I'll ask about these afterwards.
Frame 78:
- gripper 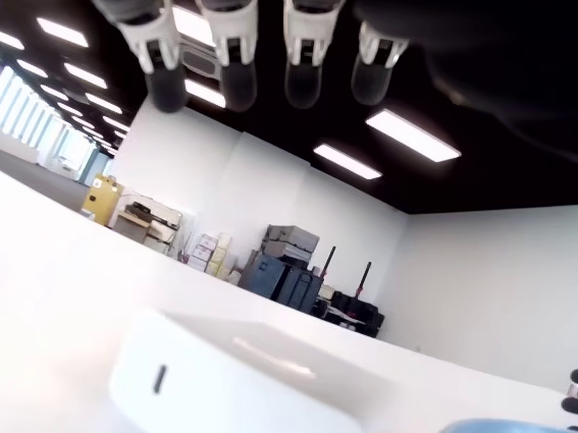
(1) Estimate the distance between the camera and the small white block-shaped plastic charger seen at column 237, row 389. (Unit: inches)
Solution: roughly 3.1 inches
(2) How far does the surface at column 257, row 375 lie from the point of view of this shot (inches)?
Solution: roughly 3.1 inches
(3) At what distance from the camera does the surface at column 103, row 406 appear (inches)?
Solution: roughly 3.4 inches
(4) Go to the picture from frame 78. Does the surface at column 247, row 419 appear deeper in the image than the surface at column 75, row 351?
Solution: no
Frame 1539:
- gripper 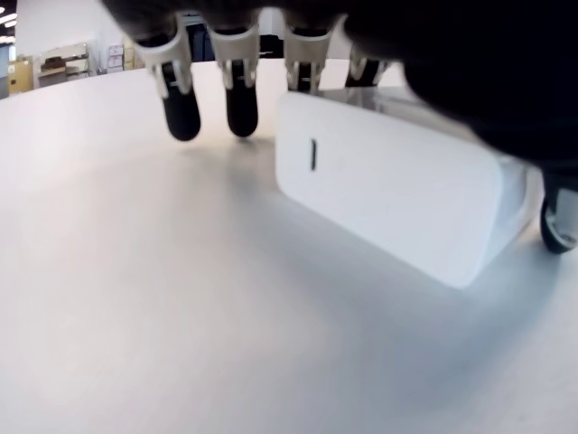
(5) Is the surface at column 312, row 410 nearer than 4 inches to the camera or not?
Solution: yes
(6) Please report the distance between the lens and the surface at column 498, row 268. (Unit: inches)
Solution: roughly 3.1 inches
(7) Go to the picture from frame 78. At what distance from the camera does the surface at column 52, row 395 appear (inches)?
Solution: roughly 3.1 inches
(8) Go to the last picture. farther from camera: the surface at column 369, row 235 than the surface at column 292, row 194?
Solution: no
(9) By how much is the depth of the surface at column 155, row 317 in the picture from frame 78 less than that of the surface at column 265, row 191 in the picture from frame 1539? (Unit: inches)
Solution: 0.8 inches
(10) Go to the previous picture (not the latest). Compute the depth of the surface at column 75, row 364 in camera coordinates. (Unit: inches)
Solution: roughly 4.0 inches
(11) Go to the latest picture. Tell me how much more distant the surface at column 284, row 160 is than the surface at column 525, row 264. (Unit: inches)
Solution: roughly 1.0 inches
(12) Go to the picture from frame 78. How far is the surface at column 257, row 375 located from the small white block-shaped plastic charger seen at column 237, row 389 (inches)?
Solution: roughly 0.2 inches
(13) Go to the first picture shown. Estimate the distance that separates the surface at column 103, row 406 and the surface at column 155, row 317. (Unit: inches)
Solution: roughly 1.1 inches
